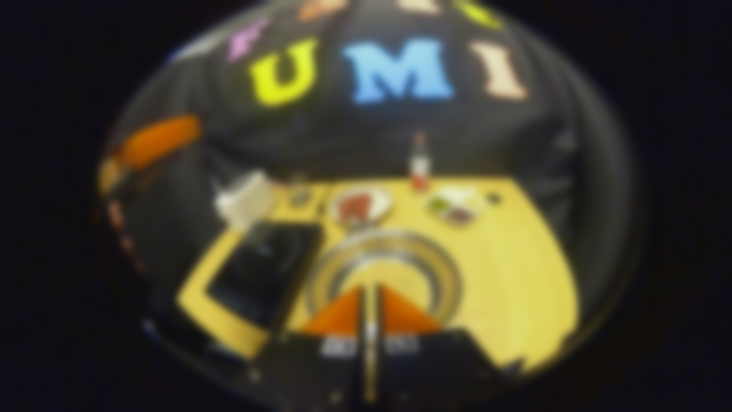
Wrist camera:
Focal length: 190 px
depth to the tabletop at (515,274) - 0.288 m
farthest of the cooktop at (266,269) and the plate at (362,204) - The plate
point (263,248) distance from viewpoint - 0.413 m
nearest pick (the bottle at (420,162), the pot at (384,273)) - The pot
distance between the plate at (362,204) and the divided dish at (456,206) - 0.293 m
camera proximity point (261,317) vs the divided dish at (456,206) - Point (261,317)
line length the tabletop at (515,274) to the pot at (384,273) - 0.307 m
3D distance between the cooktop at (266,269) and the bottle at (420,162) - 0.531 m
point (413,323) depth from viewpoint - 0.083 m
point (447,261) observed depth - 0.307 m
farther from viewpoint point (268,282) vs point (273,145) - Point (273,145)
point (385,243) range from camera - 0.390 m
